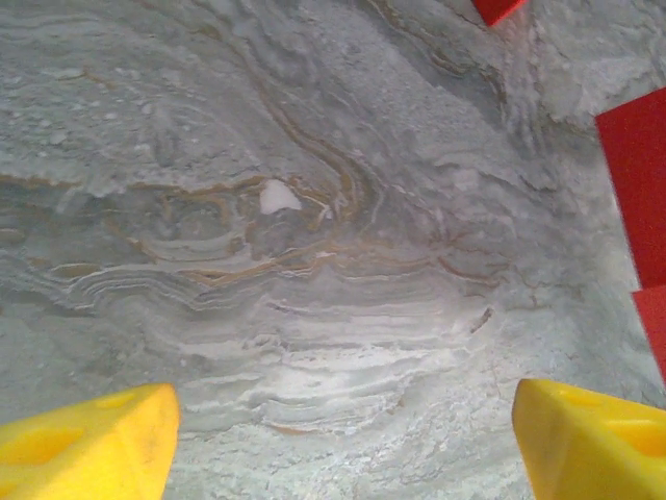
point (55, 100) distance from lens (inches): 6.7
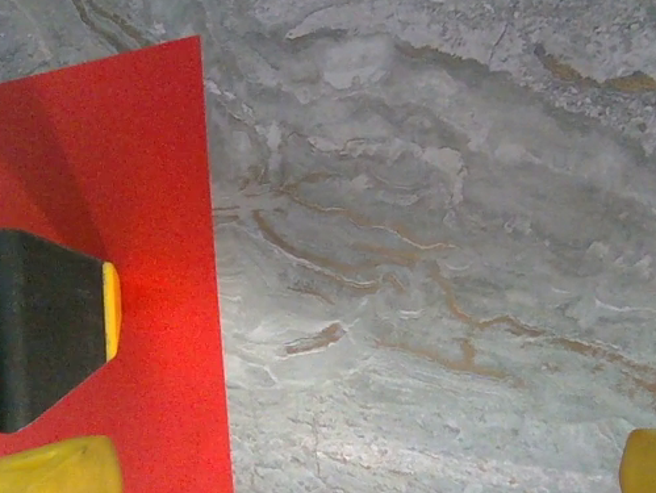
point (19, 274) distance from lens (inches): 6.0
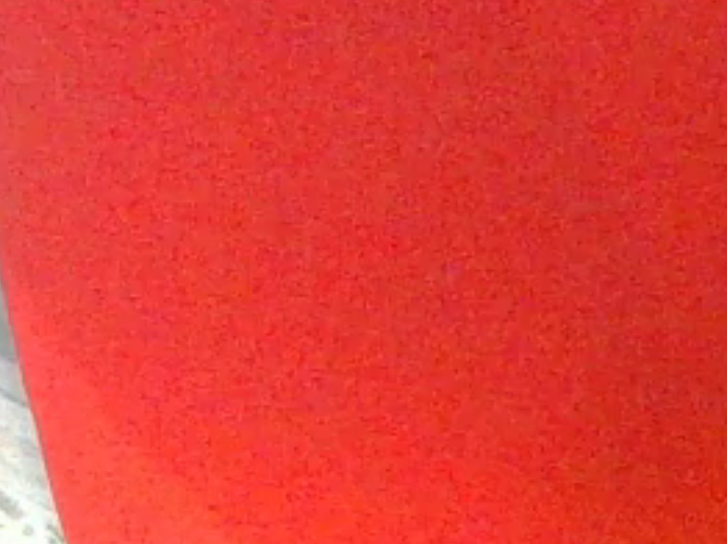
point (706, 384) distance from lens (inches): 3.0
